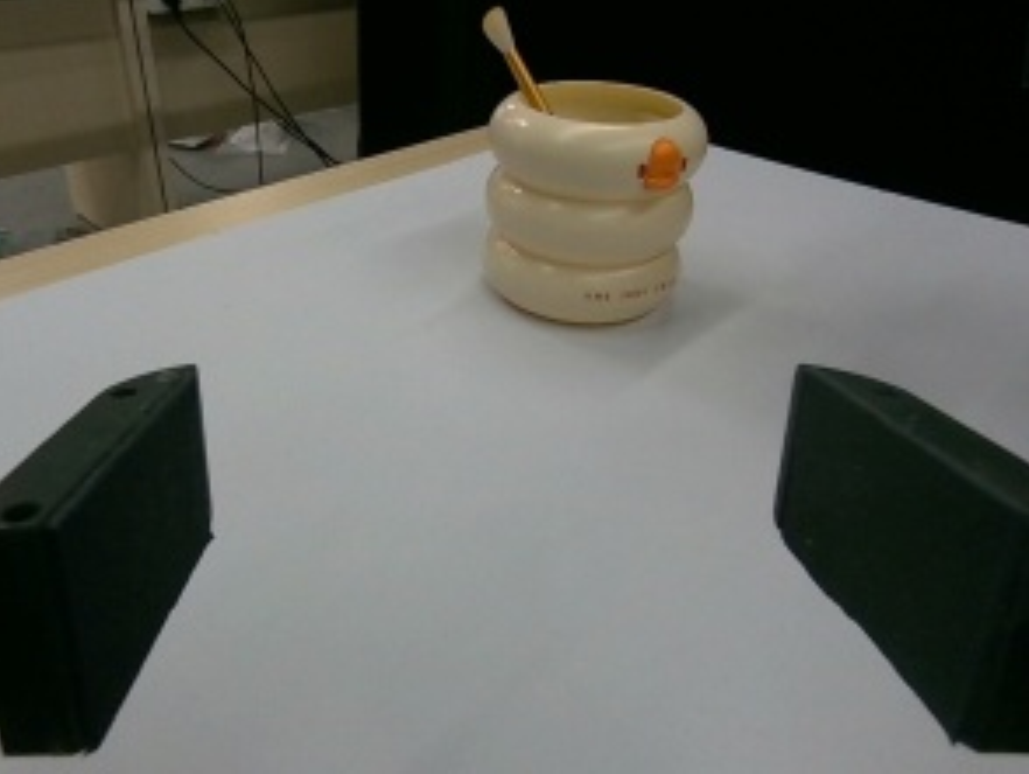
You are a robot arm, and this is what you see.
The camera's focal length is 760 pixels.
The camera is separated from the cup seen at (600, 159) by 12.9in.
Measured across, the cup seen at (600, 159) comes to 3.8in.
